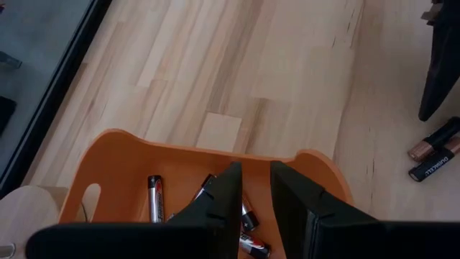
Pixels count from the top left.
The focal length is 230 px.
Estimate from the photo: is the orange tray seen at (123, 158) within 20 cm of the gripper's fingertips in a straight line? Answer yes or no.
yes
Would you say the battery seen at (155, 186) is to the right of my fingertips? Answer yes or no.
no
